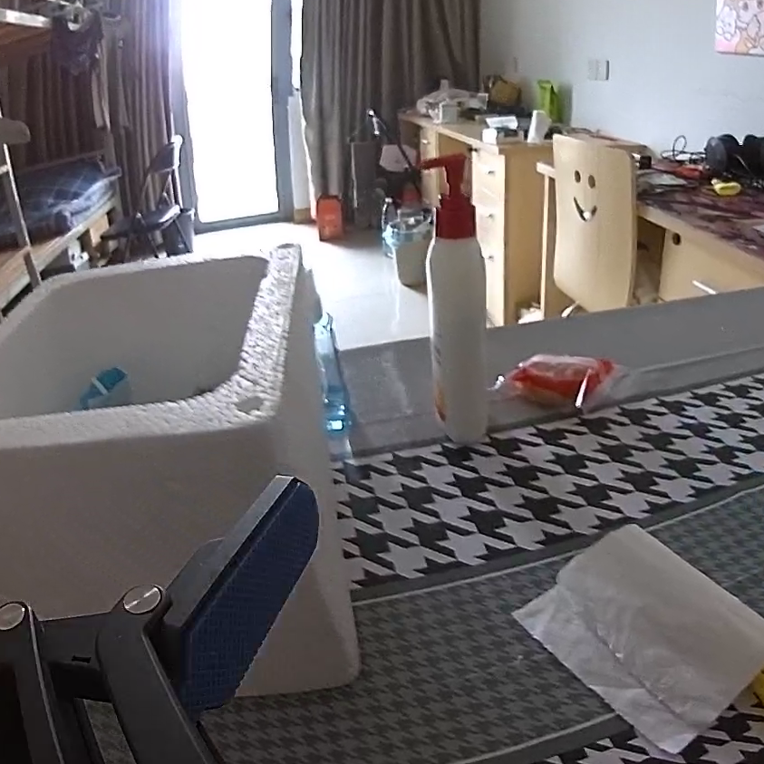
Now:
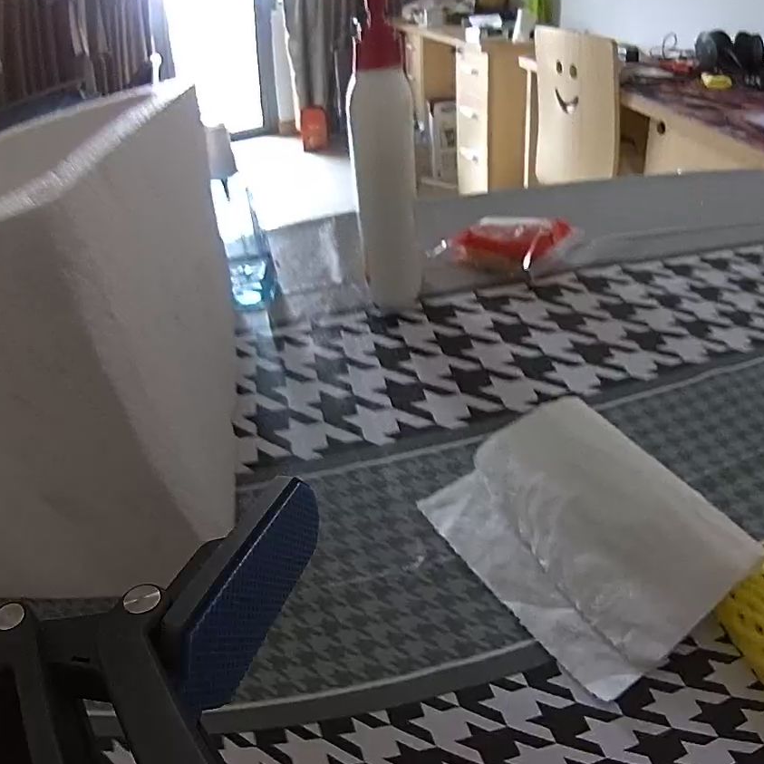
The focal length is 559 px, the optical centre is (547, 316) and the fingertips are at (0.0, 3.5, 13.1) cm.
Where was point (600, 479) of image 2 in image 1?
[660, 590]
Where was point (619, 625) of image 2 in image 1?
[680, 698]
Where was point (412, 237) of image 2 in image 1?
[485, 383]
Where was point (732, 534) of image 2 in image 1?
[763, 627]
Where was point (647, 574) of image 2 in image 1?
[700, 659]
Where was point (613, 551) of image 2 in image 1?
[674, 644]
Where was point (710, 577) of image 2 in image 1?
[748, 660]
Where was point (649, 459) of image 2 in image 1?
[696, 573]
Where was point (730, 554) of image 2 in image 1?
[762, 641]
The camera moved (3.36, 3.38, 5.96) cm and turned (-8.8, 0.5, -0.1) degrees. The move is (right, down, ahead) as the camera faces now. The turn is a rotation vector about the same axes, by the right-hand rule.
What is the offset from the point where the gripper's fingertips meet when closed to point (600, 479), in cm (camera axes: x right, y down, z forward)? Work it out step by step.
Match in image 1: (660, 590)
Lens distortion: too large to triangulate
Depth ≈ 20.9 cm
Right of the camera ≈ 2.1 cm
Down from the camera ≈ 6.3 cm
Offset = (right, down, depth) − fingertips = (2.1, 6.3, 20.9) − (0.0, 3.5, 13.1) = (2.1, 2.8, 7.8) cm
Between the fingers? no
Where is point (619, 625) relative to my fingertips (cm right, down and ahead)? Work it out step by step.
Match in image 1: (680, 698)
Lens distortion: too large to triangulate
Depth ≈ 17.1 cm
Right of the camera ≈ 2.5 cm
Down from the camera ≈ 10.7 cm
Offset = (right, down, depth) − fingertips = (2.5, 10.7, 17.1) − (0.0, 3.5, 13.1) = (2.5, 7.2, 4.0) cm
Between the fingers? no
